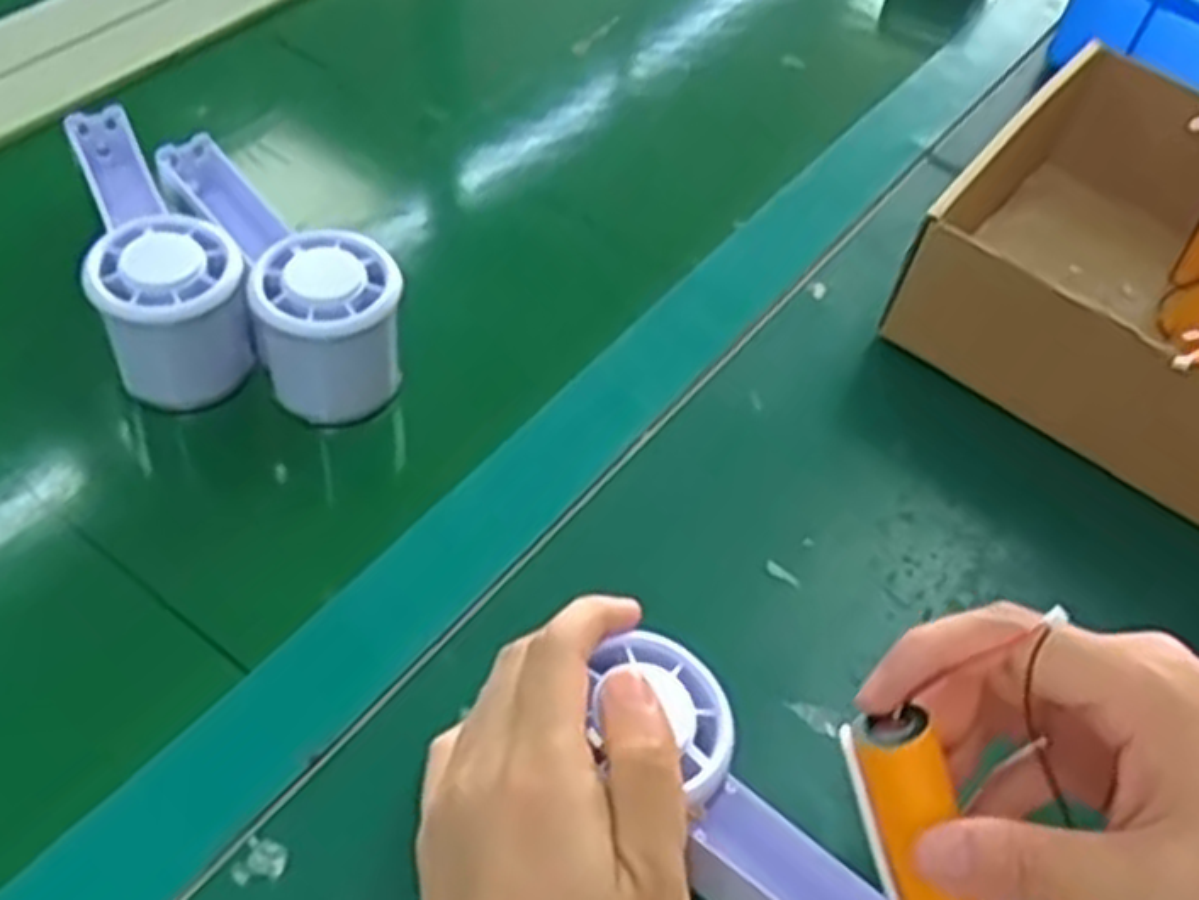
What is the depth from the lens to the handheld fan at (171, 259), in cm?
49.6
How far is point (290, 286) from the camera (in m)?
0.47
